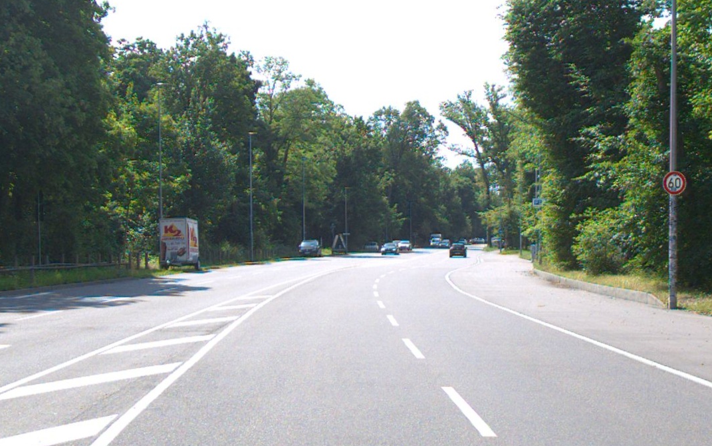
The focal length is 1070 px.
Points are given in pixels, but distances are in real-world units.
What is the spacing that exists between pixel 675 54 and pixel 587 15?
52.6 ft

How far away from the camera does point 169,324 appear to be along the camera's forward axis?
1999cm

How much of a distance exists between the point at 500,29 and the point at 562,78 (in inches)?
162

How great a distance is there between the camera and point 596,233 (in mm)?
43306

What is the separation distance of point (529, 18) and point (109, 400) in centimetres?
4488

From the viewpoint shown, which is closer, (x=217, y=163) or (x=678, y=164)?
(x=678, y=164)

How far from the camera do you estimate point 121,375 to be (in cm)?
1225

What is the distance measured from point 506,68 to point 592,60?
426 cm

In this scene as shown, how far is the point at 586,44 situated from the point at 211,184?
35.6 metres

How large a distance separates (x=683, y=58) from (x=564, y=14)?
68.2ft

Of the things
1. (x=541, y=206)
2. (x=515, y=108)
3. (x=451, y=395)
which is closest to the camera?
(x=451, y=395)

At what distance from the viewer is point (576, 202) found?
51.9m

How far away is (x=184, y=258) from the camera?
52.2 meters

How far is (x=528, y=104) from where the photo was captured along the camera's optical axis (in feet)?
172

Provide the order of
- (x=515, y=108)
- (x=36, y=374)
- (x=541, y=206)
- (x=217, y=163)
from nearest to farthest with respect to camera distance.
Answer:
(x=36, y=374), (x=515, y=108), (x=541, y=206), (x=217, y=163)

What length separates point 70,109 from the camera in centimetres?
4511

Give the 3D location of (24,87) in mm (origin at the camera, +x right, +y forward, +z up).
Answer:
(-12764, 41341, 4954)

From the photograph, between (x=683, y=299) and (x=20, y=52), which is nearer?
(x=683, y=299)

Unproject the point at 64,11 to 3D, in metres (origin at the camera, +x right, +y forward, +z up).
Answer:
(-11.37, 41.98, 7.86)

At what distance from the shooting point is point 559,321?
22.1 meters

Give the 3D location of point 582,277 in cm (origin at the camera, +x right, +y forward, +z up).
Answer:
(890, 4220, -202)

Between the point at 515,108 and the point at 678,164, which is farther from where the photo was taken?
the point at 515,108

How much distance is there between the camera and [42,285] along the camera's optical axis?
32992 mm
